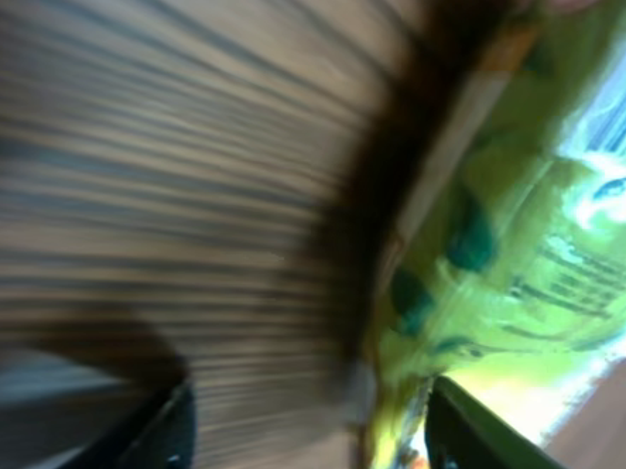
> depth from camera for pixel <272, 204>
Around 9.1cm.
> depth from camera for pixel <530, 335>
Around 8.8cm.
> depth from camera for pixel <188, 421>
Around 9.4cm.
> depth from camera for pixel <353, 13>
Around 8.4cm.
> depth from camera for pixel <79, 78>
Around 6.1cm.
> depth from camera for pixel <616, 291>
Around 8.5cm.
